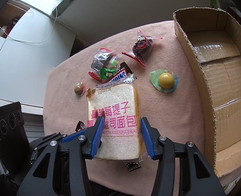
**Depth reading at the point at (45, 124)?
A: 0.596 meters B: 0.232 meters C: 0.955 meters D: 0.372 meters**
D

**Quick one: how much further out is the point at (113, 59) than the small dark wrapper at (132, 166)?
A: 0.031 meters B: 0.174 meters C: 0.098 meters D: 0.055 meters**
D

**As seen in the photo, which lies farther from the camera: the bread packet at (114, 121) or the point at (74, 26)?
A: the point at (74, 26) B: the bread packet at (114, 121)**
A

